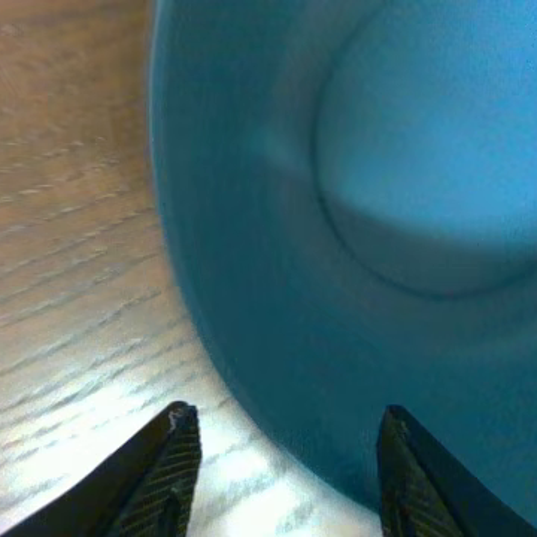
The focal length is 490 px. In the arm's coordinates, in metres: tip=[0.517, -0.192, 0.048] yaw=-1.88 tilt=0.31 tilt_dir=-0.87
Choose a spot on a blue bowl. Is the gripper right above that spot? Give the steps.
Blue bowl: at (460, 172)
Spot straight below the gripper: (251, 348)
Gap right in the picture ≈ 0.063 m
Gap up in the picture ≈ 0.055 m
Picture right, in the arm's axes = (cos(yaw), sin(yaw)) = (cos(-1.88), sin(-1.88)) = (-0.304, -0.953)
Picture up, in the arm's axes = (-sin(yaw), cos(yaw)) = (0.953, -0.304)
Move = gap right × picture right + gap up × picture up = 0.063 × (-0.304, -0.953) + 0.055 × (0.953, -0.304) = (0.033, -0.077) m
Goal = tip + move = (0.517, -0.192) + (0.033, -0.077) = (0.550, -0.269) m
Length of the move = √(0.033² + (-0.077)²) = 0.084 m
Lined up (within 0.02 m)? 0.084 ≥ 0.02, so no
